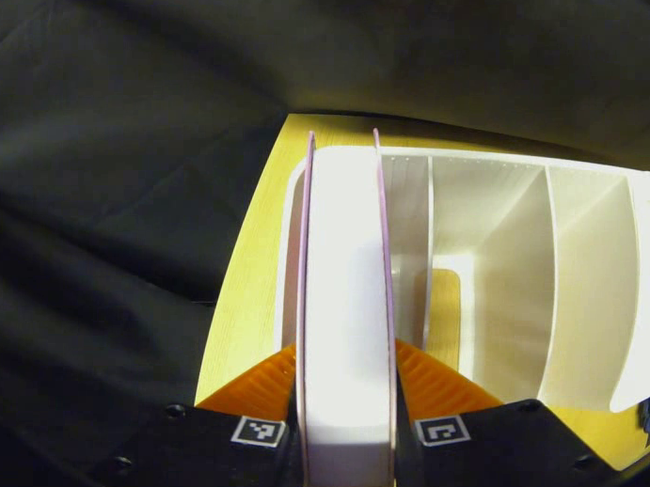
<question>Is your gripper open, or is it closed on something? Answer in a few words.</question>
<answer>Closed around an object, fingers held apart.</answer>
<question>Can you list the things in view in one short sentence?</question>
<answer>I can see a thick book-like object with white sides and pinkish edges, a white divided holder, a yellow wood-look surface, dark fabric, and my orange and black gripper fingers with square markers.</answer>
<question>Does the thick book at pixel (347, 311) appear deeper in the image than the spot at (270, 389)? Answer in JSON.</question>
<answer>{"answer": true}</answer>
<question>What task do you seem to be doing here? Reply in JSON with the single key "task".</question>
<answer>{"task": "moving a thick book into or out of a slot in a white divided holder"}</answer>
